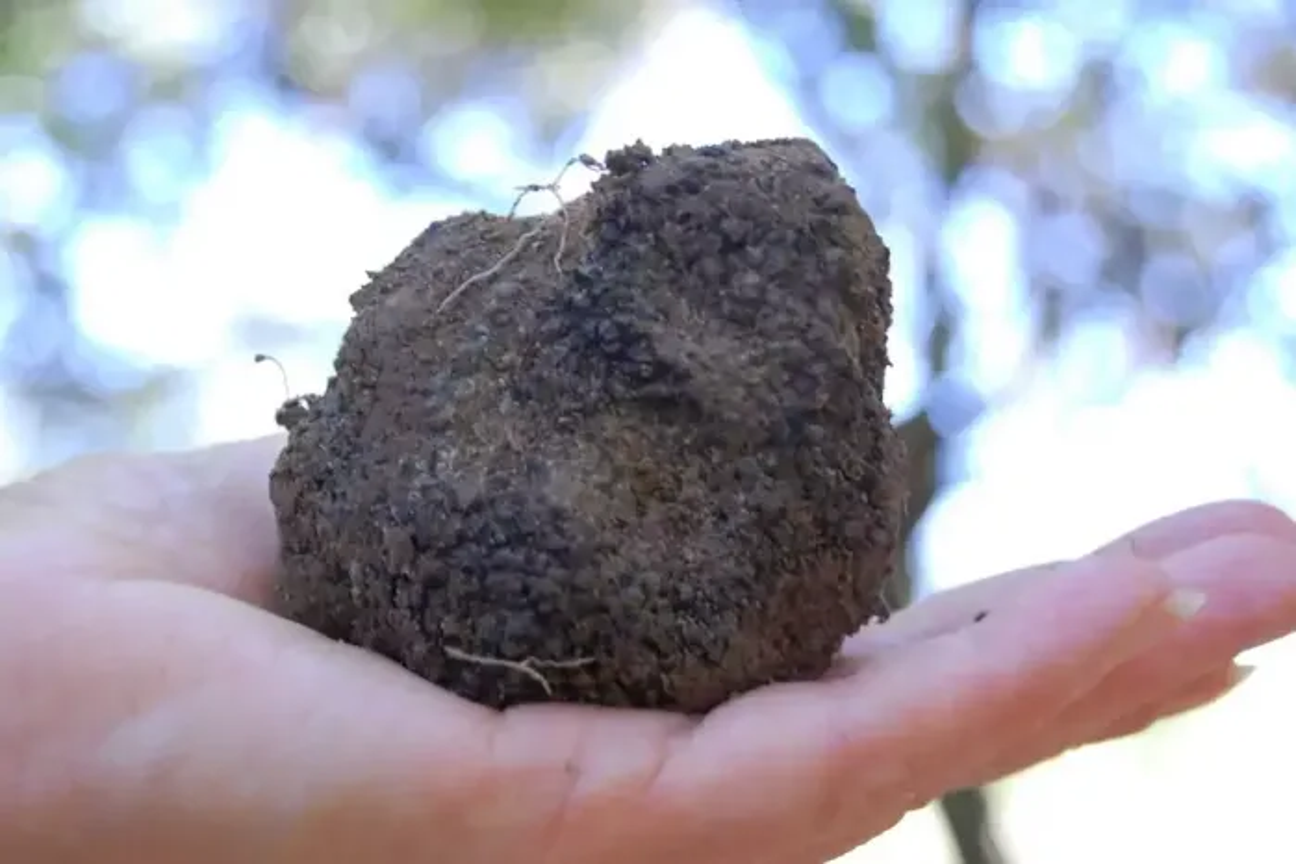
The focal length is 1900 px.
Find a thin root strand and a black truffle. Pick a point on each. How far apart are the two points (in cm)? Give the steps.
Thin root strand: at (531, 232), depth ≈ 24.3 cm
Black truffle: at (610, 440), depth ≈ 22.1 cm
Gap in the image plane ≈ 2.9 cm
Depth gap = 24.3 - 22.1 = 2.2 cm
Total distance = √(gap in the image plane² + depth gap²) = √(2.9² + 2.2²) = 3.6 cm
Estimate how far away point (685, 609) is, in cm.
21.4
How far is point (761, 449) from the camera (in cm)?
22.3
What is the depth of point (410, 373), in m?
0.231
